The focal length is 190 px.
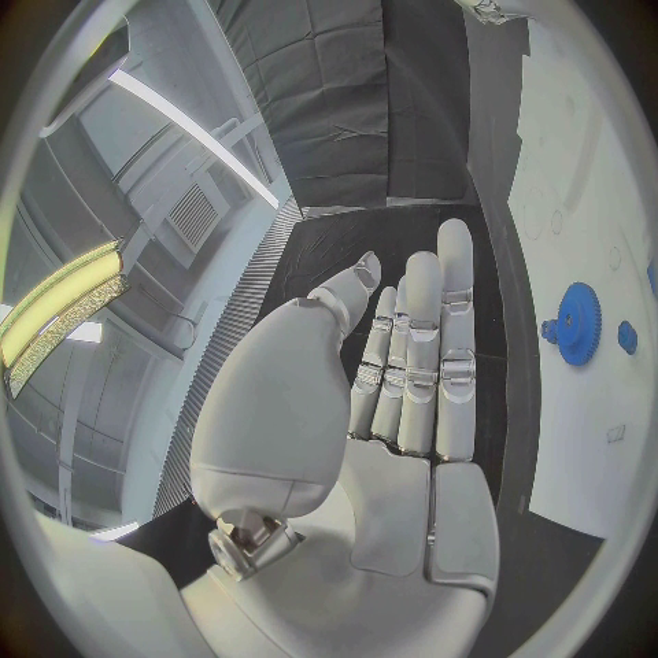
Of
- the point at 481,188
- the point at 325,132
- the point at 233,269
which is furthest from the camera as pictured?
the point at 233,269

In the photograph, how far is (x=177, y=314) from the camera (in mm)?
1419

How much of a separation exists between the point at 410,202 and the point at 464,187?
34.9 centimetres

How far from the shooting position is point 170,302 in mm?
1367

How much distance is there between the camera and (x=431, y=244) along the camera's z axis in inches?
34.17

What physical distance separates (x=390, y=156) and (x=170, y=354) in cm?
183.3

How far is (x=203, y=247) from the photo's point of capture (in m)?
1.661

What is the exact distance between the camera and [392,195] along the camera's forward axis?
1.023 meters

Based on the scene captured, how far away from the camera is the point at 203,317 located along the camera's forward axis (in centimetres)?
127.1

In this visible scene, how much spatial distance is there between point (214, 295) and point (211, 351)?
1.441ft

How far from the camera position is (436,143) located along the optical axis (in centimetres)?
67.5

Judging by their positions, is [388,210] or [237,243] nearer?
[388,210]

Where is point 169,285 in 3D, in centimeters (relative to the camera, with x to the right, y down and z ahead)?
(-153.7, -34.3, 135.0)

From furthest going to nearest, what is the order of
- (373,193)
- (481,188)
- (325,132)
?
(373,193), (325,132), (481,188)

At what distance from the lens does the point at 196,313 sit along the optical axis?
1318mm

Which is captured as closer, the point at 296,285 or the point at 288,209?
the point at 296,285

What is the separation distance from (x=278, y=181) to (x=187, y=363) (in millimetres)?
2004

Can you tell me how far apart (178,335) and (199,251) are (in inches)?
31.70

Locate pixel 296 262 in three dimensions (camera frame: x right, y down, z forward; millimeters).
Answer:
(-234, -370, 1214)

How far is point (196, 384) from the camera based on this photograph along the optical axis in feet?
3.376

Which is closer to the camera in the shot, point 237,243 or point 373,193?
point 373,193

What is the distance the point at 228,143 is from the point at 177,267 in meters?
1.123

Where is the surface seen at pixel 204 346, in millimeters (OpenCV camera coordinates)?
(-895, 86, 1140)
